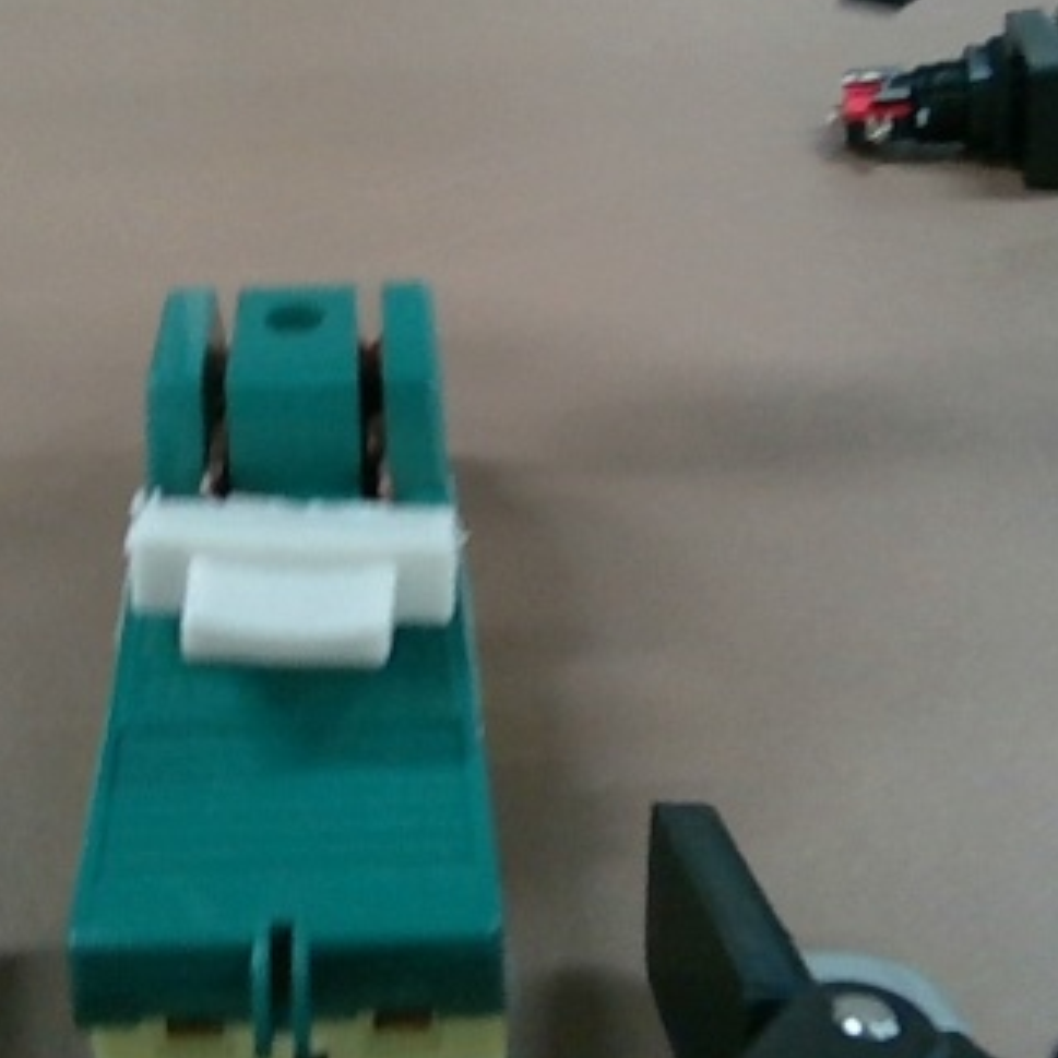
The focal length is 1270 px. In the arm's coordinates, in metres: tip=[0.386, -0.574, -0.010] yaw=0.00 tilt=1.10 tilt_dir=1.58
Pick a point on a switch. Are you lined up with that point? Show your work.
Switch: at (289, 823)
Spot straight below the gripper: (274, 874)
Offset right in the image ≈ 0.004 m
Offset up in the image ≈ -0.019 m (as if seen from straight overhead; perspective puts the point's pixel above the landing spot)
Image right, in the arm's axes = (cos(yaw), sin(yaw)) = (cos(0.00), sin(0.00)) = (1.000, 0.000)
Image up, in the arm's axes = (-sin(yaw), cos(yaw)) = (0.000, 1.000)
Move = offset right * image right + offset up * image up = 0.004 * (1.000, 0.000) + (-0.019) * (0.000, 1.000) = (0.004, -0.019) m
Target = tip + move = (0.386, -0.574) + (0.004, -0.019) = (0.390, -0.593) m
Length of the move = sqrt(0.004^2 + (-0.019)^2) = 0.019 m
Lined up (within 0.02 m)? 0.019 < 0.02, so yes
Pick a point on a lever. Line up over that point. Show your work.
Lever: at (289, 574)
Spot straight below the gripper: (274, 874)
Offset right in the image ≈ 0.005 m
Offset up in the image ≈ 0.004 m
Image right, in the arm's axes = (cos(yaw), sin(yaw)) = (cos(0.00), sin(0.00)) = (1.000, 0.000)
Image up, in the arm's axes = (-sin(yaw), cos(yaw)) = (0.000, 1.000)
Move = offset right * image right + offset up * image up = 0.005 * (1.000, 0.000) + 0.004 * (0.000, 1.000) = (0.005, 0.004) m
Target = tip + move = (0.386, -0.574) + (0.005, 0.004) = (0.391, -0.570) m
Length of the move = sqrt(0.005^2 + 0.004^2) = 0.006 m
Already lined up (within 0.02 m)? 0.006 < 0.02, so yes
